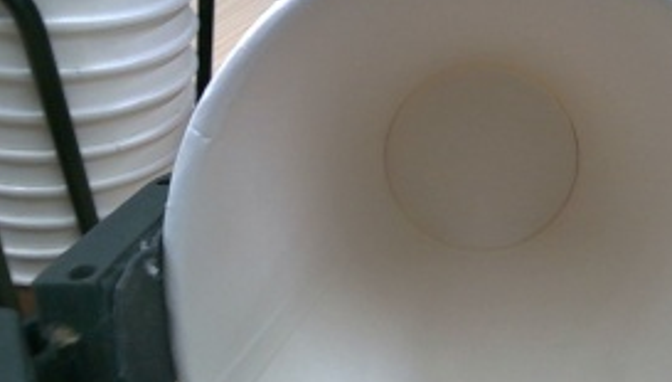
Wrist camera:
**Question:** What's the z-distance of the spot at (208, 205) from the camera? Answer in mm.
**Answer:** 76 mm.

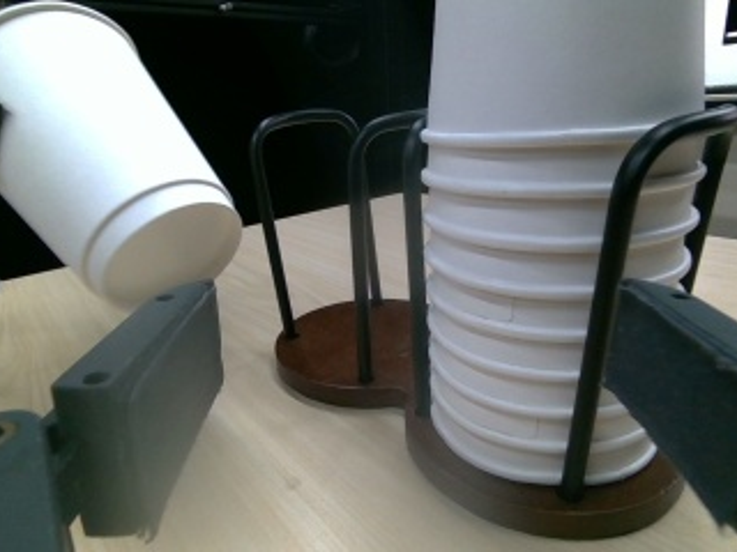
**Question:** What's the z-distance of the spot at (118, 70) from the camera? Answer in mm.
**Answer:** 197 mm.

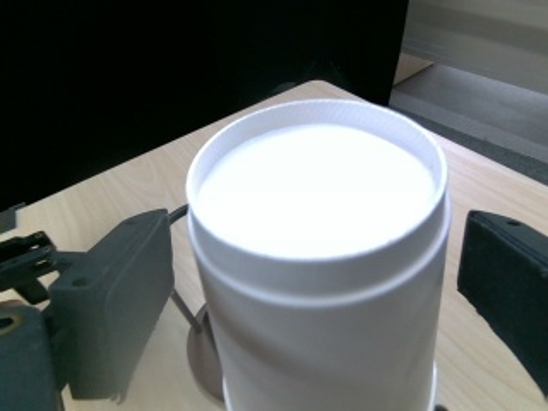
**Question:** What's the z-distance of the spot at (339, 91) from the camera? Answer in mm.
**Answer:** 620 mm.

